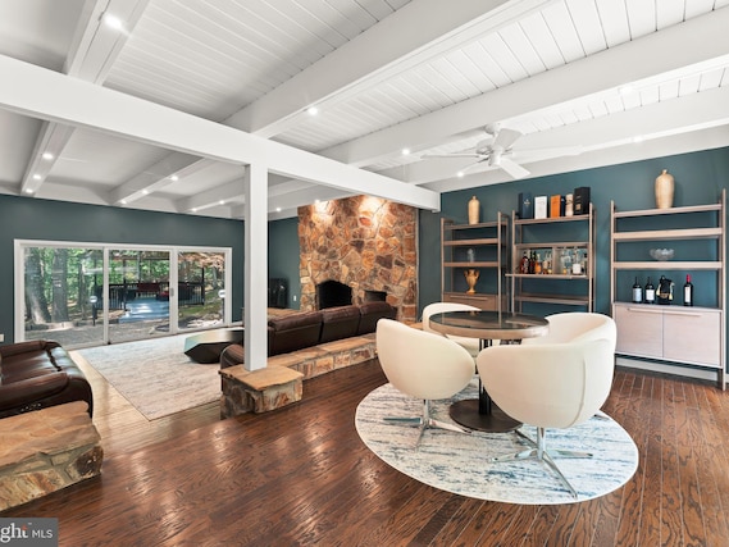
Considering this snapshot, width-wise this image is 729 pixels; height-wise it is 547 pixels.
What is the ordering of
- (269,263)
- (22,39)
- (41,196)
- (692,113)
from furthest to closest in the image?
(269,263) → (41,196) → (692,113) → (22,39)

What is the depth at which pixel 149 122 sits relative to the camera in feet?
9.42

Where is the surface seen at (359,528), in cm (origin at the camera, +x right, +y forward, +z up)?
(-2, 174, -124)

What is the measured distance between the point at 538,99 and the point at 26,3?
11.0ft

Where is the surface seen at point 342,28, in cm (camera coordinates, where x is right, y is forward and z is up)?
(-14, 235, 160)

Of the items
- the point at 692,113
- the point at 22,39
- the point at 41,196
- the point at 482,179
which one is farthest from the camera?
the point at 41,196

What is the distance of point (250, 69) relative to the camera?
2.81 m

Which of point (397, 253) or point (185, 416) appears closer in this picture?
point (185, 416)

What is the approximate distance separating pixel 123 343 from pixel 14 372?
3918 millimetres

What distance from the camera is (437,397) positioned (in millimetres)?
2418

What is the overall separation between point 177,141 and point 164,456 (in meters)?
2.39

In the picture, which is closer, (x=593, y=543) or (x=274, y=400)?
(x=593, y=543)

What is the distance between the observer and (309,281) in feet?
25.9

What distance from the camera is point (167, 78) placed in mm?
2900

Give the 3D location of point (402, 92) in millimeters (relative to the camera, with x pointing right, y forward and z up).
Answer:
(347, 3160, 1600)

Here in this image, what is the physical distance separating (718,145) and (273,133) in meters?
4.68

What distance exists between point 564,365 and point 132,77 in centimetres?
368

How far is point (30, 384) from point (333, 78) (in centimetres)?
305

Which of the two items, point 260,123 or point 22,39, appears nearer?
point 22,39

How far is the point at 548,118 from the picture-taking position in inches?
141

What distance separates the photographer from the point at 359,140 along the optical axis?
4249mm

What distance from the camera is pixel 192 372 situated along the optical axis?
501cm

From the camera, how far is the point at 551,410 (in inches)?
76.9
